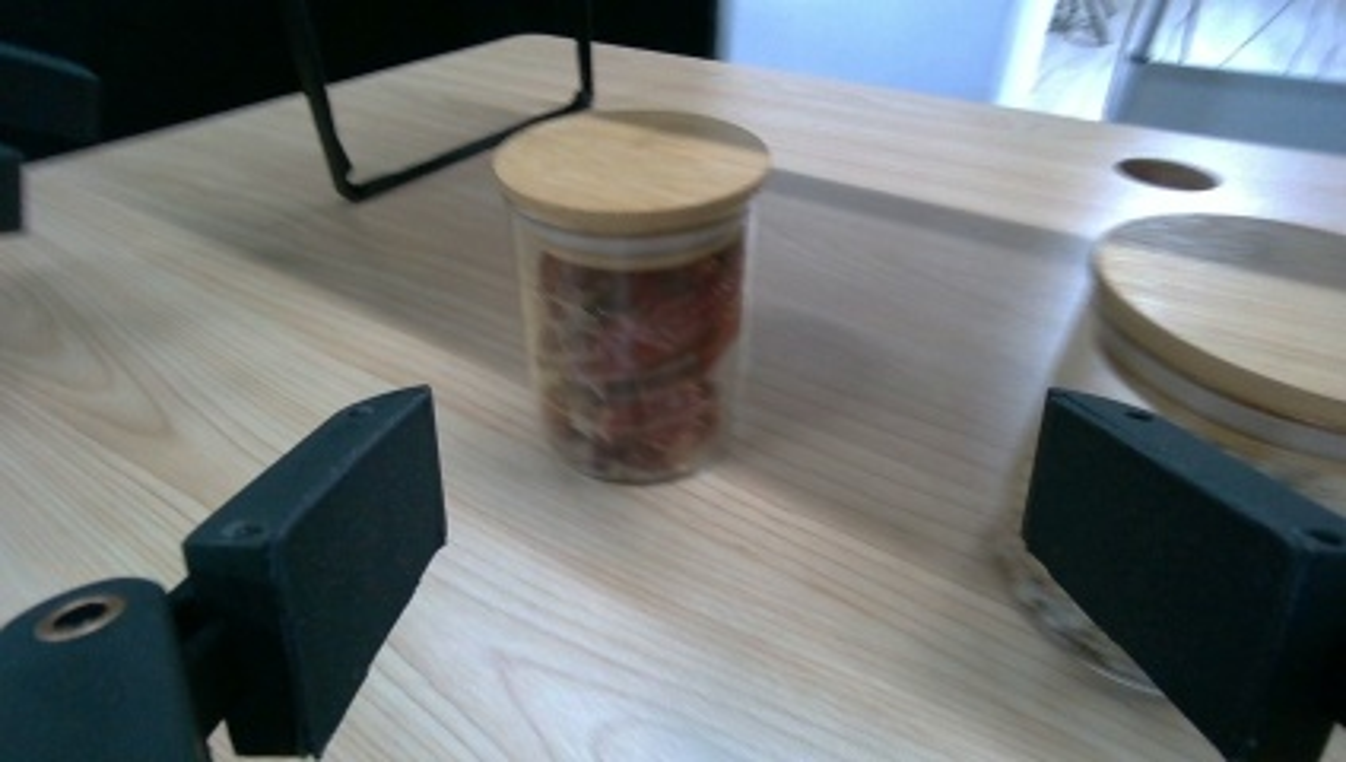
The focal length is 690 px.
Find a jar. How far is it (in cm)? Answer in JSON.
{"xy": [630, 182], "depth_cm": 15.7}
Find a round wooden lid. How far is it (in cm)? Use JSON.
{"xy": [1220, 287], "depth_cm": 12.4}
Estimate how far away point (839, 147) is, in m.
0.417
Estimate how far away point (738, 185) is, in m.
0.156
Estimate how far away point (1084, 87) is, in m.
2.712
